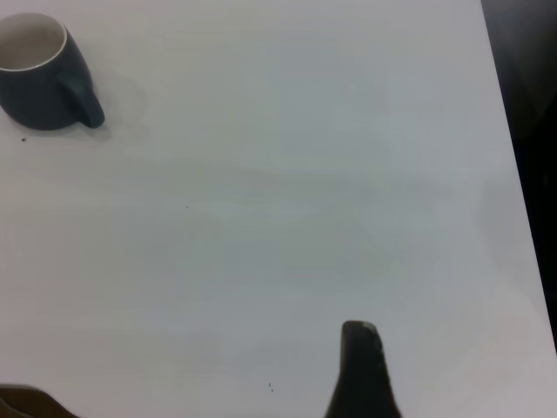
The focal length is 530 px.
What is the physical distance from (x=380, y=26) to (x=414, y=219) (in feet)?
0.87

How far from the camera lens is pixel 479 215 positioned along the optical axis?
53.7 cm

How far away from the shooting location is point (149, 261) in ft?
1.64

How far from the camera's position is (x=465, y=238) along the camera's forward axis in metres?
0.53

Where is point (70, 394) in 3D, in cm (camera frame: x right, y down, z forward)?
(-16.9, 15.0, 44.4)

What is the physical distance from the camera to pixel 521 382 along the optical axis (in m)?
0.46

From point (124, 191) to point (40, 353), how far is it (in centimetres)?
16.9

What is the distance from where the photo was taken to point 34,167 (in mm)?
542

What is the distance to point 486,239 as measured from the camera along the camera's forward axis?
525 mm

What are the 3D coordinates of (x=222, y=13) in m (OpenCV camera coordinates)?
(-0.063, -0.245, 0.653)

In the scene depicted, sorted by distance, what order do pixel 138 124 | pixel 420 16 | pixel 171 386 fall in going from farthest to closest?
pixel 420 16 > pixel 138 124 > pixel 171 386

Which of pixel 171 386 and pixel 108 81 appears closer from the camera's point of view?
pixel 171 386

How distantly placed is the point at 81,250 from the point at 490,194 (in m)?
0.41

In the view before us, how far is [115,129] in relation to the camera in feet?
1.86

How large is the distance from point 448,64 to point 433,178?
16.2 centimetres

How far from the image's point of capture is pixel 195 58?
0.62m

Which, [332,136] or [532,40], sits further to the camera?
[532,40]

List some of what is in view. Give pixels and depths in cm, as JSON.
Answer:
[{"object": "grey cup", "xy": [39, 82], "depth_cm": 49.4}]
